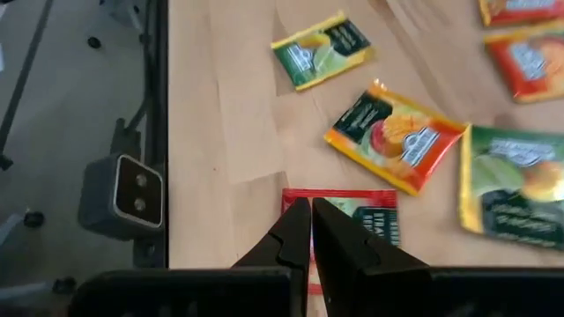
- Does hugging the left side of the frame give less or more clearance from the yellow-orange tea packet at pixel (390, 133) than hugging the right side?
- more
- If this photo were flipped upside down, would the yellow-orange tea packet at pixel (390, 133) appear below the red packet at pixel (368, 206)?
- yes
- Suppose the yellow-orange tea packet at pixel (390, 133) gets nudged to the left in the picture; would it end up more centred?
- yes
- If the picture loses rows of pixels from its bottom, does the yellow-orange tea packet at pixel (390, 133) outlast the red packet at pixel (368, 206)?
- yes
